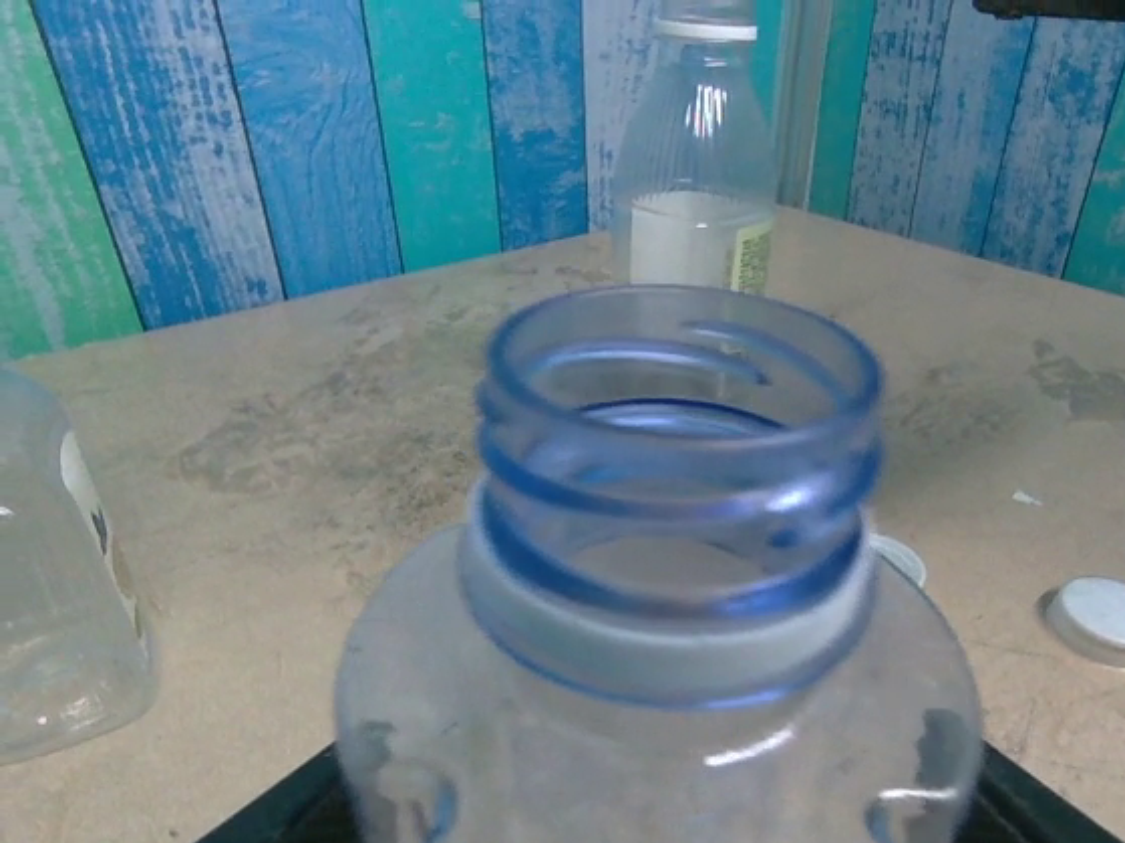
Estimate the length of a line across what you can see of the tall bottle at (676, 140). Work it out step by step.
Physical size ≈ 6.0 cm
Edges: (625, 137), (771, 148)
Apparent size = √((771 - 625)² + (148 - 137)²) = 146 px
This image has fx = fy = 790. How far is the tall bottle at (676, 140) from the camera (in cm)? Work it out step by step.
Depth = focal length × physical size / apparent size = 790 × 6.0 / 146 = 32.5 cm
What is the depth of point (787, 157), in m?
0.859
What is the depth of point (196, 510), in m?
0.345
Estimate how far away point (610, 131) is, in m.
0.714
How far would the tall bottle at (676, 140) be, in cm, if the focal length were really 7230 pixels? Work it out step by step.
Depth = focal length × physical size / apparent size = 7230 × 6.0 / 146 = 297.1 cm
